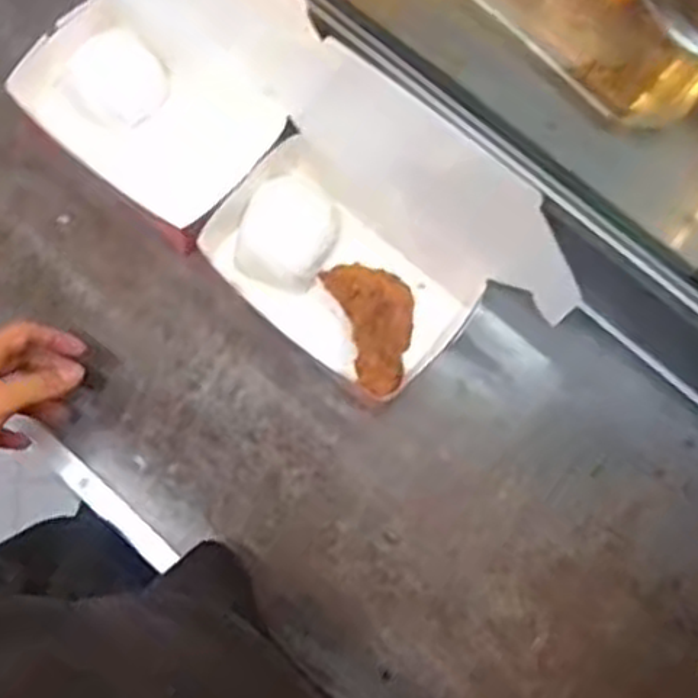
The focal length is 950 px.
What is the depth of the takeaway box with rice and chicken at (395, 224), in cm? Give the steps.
Opposite edges: (292, 106), (570, 314)
True span ≈ 25.4 cm
Span in the image = √((570 - 292)² + (314 - 106)²) = 347 px
Distance from the camera = focal length × true span / span in the image = 950 × 25.4 / 347 = 69.5 cm
